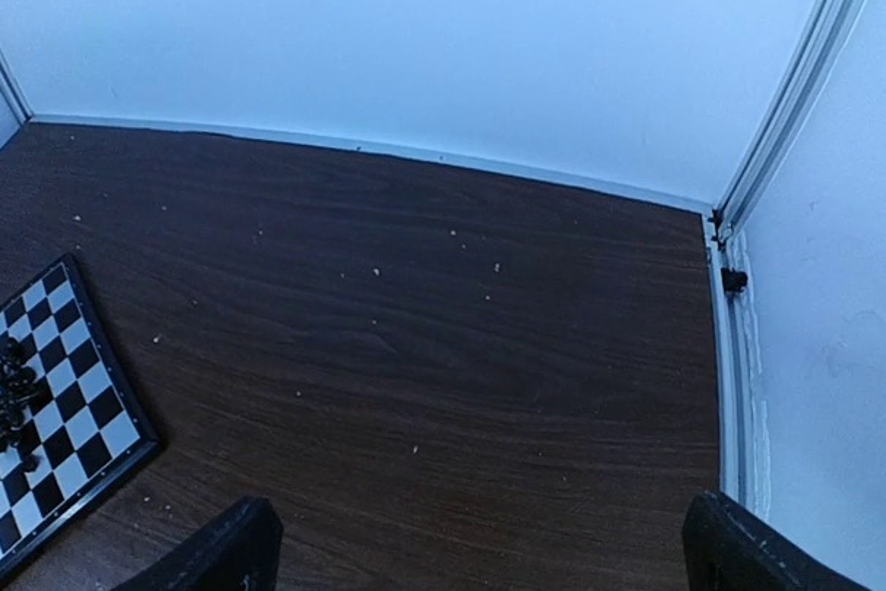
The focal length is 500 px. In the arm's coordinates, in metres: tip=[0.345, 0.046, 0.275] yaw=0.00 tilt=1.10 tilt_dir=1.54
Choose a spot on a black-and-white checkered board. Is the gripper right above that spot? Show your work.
Black-and-white checkered board: at (89, 432)
Going straight down, the gripper lands at: (462, 585)
Error right in the image: about -0.322 m
Error up in the image: about 0.079 m
Image right, in the arm's axes = (cos(yaw), sin(yaw)) = (cos(0.00), sin(0.00)) = (1.000, 0.000)
Image up, in the arm's axes = (-sin(yaw), cos(yaw)) = (0.000, 1.000)
Move = error right * image right + error up * image up = -0.322 * (1.000, 0.000) + 0.079 * (0.000, 1.000) = (-0.322, 0.079) m
Goal = tip + move = (0.345, 0.046) + (-0.322, 0.079) = (0.023, 0.125) m
Distance to move = sqrt((-0.322)^2 + 0.079^2) = 0.332 m
Lined up (within 0.02 m)? 0.332 >= 0.02, so no
